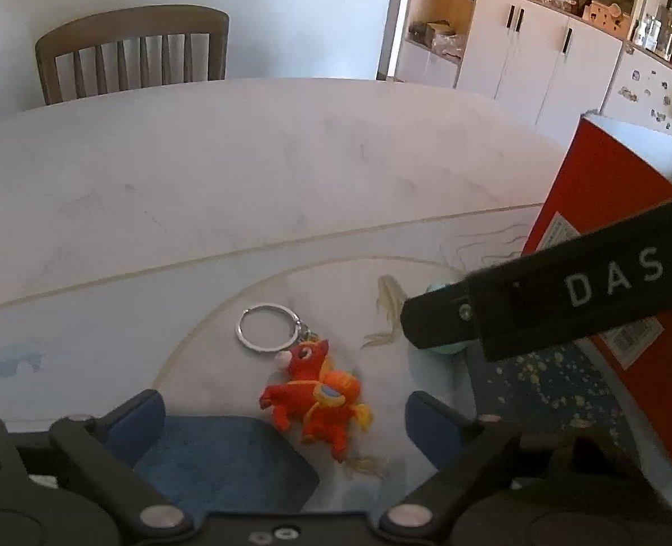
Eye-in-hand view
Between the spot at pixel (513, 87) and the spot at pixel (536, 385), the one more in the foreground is the spot at pixel (536, 385).
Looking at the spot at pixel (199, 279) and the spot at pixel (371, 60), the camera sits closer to the spot at pixel (199, 279).
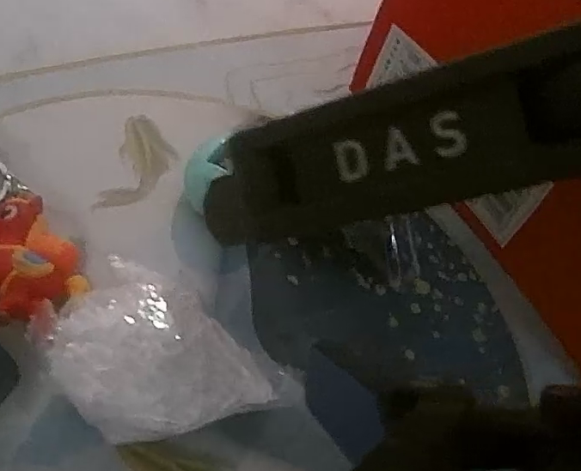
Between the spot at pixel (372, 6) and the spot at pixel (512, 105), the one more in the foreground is the spot at pixel (512, 105).
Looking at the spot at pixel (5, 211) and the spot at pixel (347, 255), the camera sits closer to the spot at pixel (5, 211).
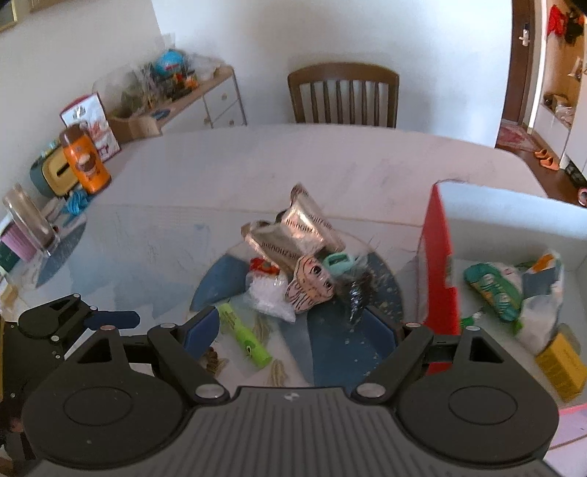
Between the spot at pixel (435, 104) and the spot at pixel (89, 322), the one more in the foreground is the spot at pixel (89, 322).
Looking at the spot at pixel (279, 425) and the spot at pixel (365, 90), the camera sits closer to the spot at pixel (279, 425).
